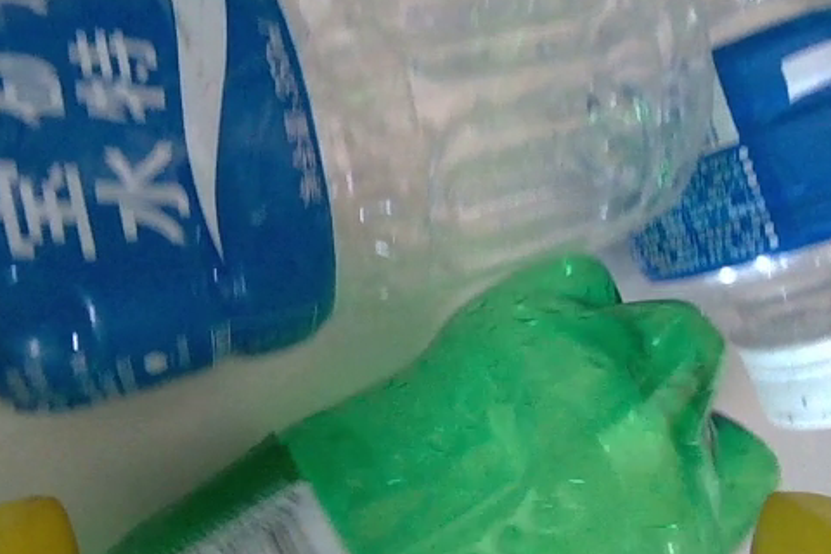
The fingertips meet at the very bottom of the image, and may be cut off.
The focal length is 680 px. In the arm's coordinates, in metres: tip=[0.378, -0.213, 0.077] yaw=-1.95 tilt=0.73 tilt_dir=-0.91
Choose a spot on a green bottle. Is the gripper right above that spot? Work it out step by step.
Green bottle: pixel (437, 537)
Where the gripper would land: (412, 531)
Error right in the picture ≈ 0.001 m
Error up in the picture ≈ -0.001 m
Picture right, in the arm's axes = (cos(yaw), sin(yaw)) = (cos(-1.95), sin(-1.95)) = (-0.370, -0.929)
Picture up, in the arm's axes = (-sin(yaw), cos(yaw)) = (0.929, -0.370)
Move = error right × picture right + error up × picture up = 0.001 × (-0.370, -0.929) + (-0.001) × (0.929, -0.370) = (-0.001, -0.001) m
Target = tip + move = (0.378, -0.213) + (-0.001, -0.001) = (0.377, -0.214) m
Distance to move = √((-0.001)² + (-0.001)²) = 0.001 m
Lined up (within 0.02 m)? 0.001 < 0.02, so yes
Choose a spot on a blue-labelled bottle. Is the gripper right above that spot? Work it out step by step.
Blue-labelled bottle: pixel (128, 175)
Where the gripper would land: (412, 531)
Error right in the picture ≈ -0.039 m
Error up in the picture ≈ 0.044 m
Picture right, in the arm's axes = (cos(yaw), sin(yaw)) = (cos(-1.95), sin(-1.95)) = (-0.370, -0.929)
Picture up, in the arm's axes = (-sin(yaw), cos(yaw)) = (0.929, -0.370)
Move = error right × picture right + error up × picture up = -0.039 × (-0.370, -0.929) + 0.044 × (0.929, -0.370) = (0.055, 0.020) m
Target = tip + move = (0.378, -0.213) + (0.055, 0.020) = (0.433, -0.193) m
Distance to move = √(0.055² + 0.020²) = 0.059 m
Lined up (within 0.02 m)? 0.059 ≥ 0.02, so no
